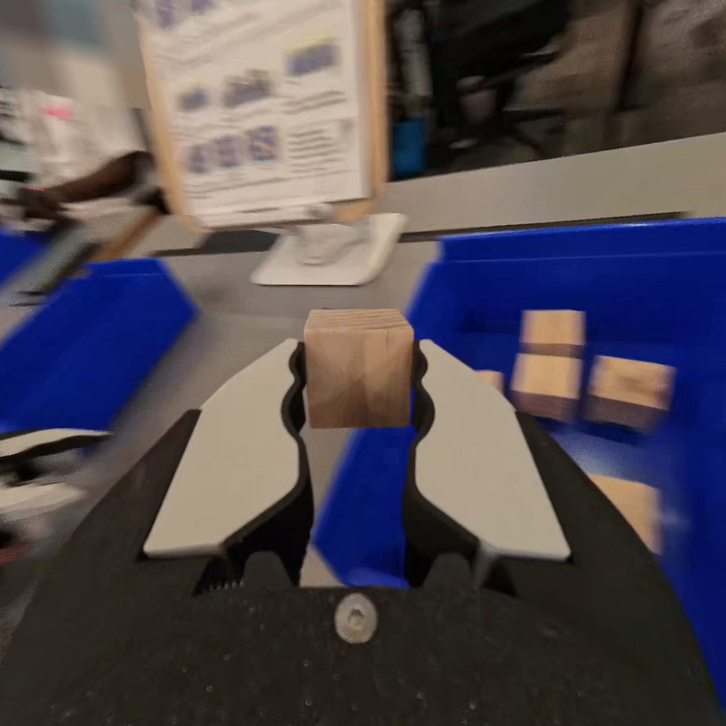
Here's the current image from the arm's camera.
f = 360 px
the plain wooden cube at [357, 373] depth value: 12.8 centimeters
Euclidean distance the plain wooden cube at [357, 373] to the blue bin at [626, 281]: 29.0 centimeters
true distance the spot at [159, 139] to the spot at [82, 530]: 58.0 centimeters
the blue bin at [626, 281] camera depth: 30.0 centimeters
